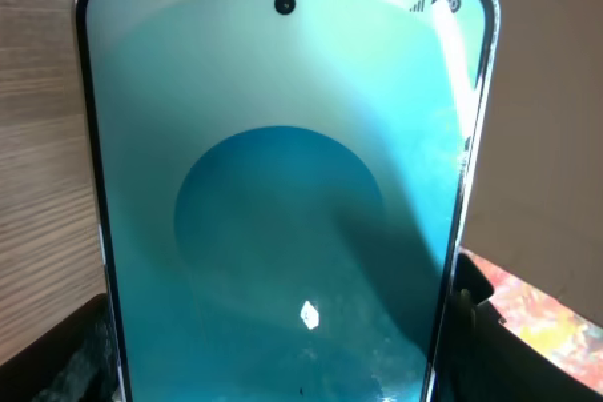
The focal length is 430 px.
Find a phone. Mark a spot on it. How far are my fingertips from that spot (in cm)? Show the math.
Where the fingertips would meet: at (272, 316), depth ≈ 9.5 cm
Phone: at (285, 83), depth ≈ 7.4 cm
Ahead = object depth - fingertip depth = 7.4 - 9.5 = -2.1 cm
Right of the fingertips ≈ 0.2 cm
Down from the fingertips ≈ -4.7 cm
Distance = √(ahead² + right² + down²) = √((-2.1)² + 0.2² + (-4.7)²) = 5.2 cm
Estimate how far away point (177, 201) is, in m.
0.080
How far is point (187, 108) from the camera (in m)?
0.075
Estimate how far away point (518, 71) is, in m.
0.736
